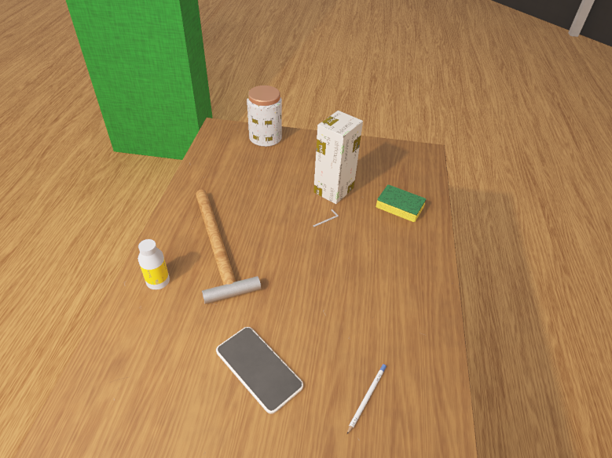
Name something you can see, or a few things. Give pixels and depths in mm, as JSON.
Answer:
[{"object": "box", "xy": [337, 155], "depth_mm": 1008}, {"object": "bottle", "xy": [152, 265], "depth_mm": 859}, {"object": "hammer", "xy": [221, 259], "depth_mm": 934}, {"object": "phone", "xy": [260, 369], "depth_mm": 787}]

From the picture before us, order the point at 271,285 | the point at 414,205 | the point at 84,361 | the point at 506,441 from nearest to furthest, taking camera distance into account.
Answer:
the point at 84,361 → the point at 271,285 → the point at 414,205 → the point at 506,441

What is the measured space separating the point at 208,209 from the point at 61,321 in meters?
0.908

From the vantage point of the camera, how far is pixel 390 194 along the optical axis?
1090 millimetres

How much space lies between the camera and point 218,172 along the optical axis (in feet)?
3.848

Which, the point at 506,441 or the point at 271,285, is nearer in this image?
the point at 271,285

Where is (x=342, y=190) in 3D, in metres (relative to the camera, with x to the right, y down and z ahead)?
(0.086, -0.092, 1.092)

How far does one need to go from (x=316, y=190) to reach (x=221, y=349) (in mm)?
465

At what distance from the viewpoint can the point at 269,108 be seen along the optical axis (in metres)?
1.172

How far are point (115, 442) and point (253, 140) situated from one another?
801 mm

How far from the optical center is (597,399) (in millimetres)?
1457

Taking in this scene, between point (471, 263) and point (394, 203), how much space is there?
92.0 cm

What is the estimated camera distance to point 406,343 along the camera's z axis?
841 millimetres

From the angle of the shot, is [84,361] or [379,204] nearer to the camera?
[84,361]

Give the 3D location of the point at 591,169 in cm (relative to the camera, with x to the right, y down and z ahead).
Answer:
(144.2, -30.4, 231.8)

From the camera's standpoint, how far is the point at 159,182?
6.988 ft

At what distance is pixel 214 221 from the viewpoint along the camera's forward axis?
1017 millimetres

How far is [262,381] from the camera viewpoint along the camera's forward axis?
772mm
